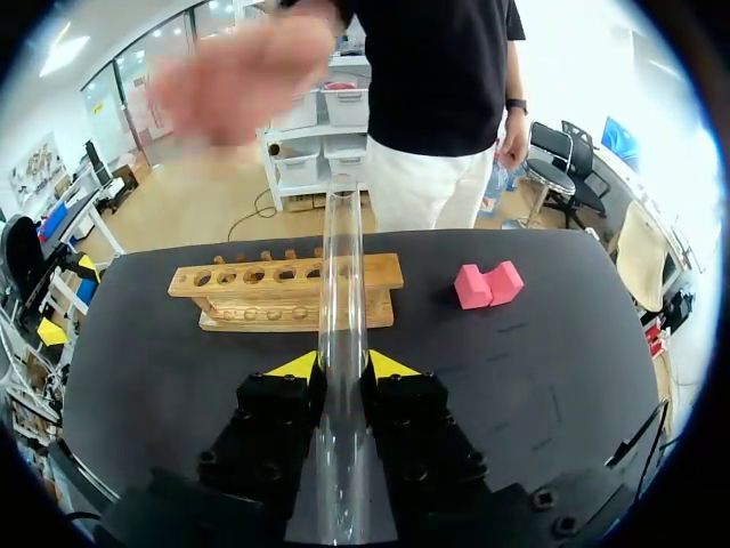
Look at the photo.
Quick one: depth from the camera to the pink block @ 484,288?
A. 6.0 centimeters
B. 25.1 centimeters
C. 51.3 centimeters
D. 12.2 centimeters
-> B
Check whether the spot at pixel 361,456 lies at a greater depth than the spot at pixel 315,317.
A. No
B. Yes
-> A
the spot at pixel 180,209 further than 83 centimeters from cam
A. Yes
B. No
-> A
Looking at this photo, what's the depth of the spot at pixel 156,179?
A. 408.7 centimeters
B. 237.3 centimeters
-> B
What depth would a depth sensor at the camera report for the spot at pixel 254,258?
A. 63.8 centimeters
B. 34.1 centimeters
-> B
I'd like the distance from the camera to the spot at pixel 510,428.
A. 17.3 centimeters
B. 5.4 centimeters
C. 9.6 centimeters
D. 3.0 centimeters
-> A
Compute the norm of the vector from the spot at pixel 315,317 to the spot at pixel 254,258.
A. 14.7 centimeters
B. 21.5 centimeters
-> A
